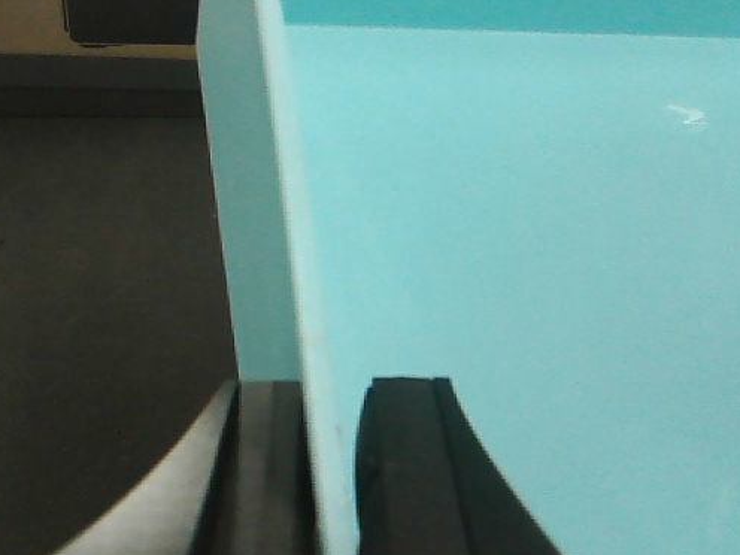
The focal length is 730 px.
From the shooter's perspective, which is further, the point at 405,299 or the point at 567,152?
the point at 567,152

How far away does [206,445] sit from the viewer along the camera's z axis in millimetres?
95

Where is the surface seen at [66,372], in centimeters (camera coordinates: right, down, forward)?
(-24.9, 7.8, 60.2)

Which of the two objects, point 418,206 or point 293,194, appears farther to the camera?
point 418,206

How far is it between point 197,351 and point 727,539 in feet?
1.59

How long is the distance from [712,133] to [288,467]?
230mm

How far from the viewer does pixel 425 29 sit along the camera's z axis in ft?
0.82

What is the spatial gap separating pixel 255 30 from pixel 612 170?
0.15 meters

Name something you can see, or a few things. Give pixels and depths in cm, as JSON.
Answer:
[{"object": "blue bin", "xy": [534, 267], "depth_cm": 23.5}]

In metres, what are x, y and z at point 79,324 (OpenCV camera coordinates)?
(-0.254, 0.041, 0.639)

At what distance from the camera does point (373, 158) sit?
0.23 m

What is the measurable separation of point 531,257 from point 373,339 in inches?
2.37

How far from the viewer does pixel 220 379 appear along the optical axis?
621mm

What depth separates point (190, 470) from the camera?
0.296 ft

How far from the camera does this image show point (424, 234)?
22.8 centimetres

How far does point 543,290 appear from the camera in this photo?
0.764 feet

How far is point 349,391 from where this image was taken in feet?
0.66

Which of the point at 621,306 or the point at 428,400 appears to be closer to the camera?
the point at 428,400
